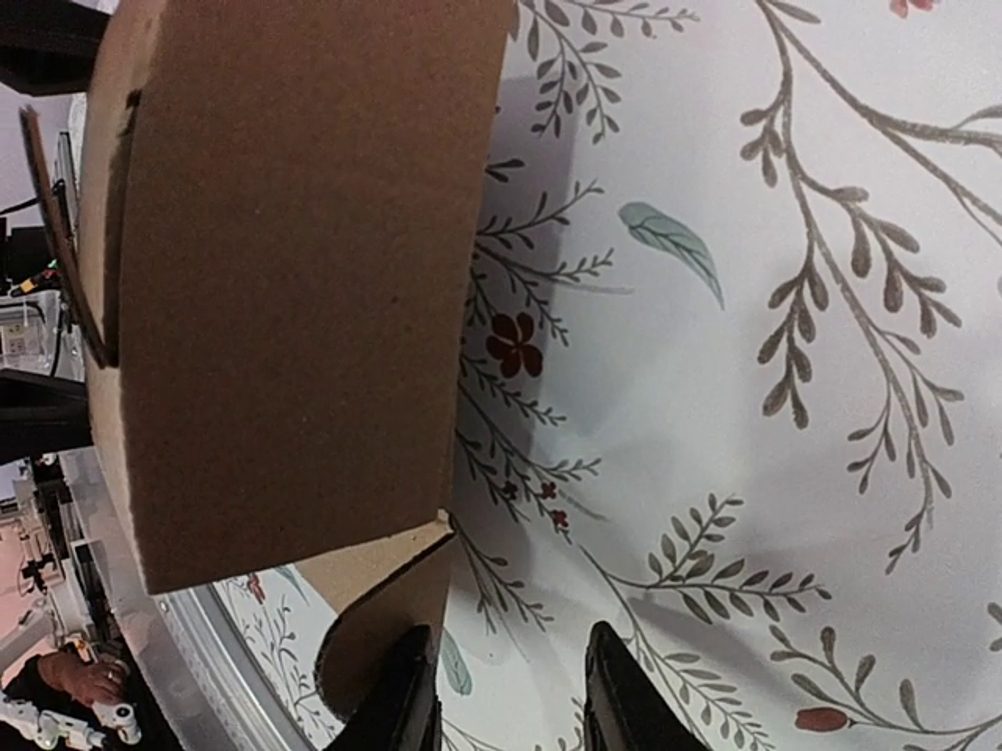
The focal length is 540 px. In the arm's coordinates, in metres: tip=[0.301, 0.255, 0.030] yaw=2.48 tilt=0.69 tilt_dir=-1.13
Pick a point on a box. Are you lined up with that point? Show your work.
Box: at (284, 160)
Spot straight below the gripper: (568, 597)
Gap right in the picture ≈ -0.003 m
Gap up in the picture ≈ 0.082 m
Picture right, in the arm's axes = (cos(yaw), sin(yaw)) = (cos(2.48), sin(2.48)) = (-0.789, 0.614)
Picture up, in the arm's axes = (-sin(yaw), cos(yaw)) = (-0.614, -0.789)
Move = gap right * picture right + gap up * picture up = -0.003 * (-0.789, 0.614) + 0.082 * (-0.614, -0.789) = (-0.048, -0.067) m
New position = tip + move = (0.301, 0.255) + (-0.048, -0.067) = (0.253, 0.188) m
Distance to move = sqrt((-0.048)^2 + (-0.067)^2) = 0.082 m
Lined up (within 0.02 m)? 0.082 >= 0.02, so no
